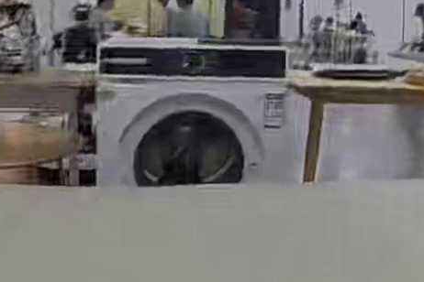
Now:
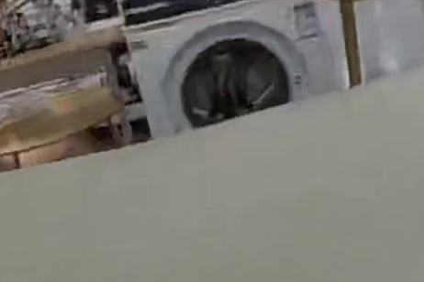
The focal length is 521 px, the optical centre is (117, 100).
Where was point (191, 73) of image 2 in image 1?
[150, 135]
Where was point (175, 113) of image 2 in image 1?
[125, 170]
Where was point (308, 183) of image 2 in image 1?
[239, 262]
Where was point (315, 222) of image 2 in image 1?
out of view
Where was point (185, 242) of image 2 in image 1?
out of view
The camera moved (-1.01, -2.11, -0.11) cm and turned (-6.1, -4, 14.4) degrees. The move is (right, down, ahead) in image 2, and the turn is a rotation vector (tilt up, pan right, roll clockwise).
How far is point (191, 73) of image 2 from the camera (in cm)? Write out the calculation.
Match in image 1: (150, 135)
Lens distortion: small
Without the rotation = (150, 135) rotated by (6.1, 4, -14.4) degrees = (187, 66)
Shift in y = 66 - 73 = -7 px, too small to triangulate
Depth: about 163.5 cm
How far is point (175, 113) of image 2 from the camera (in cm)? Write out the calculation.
Match in image 1: (125, 170)
Lens distortion: small
Without the rotation = (125, 170) rotated by (6.1, 4, -14.4) degrees = (171, 106)
Shift in y = 106 - 113 = -7 px, too small to triangulate
Depth: about 165.9 cm
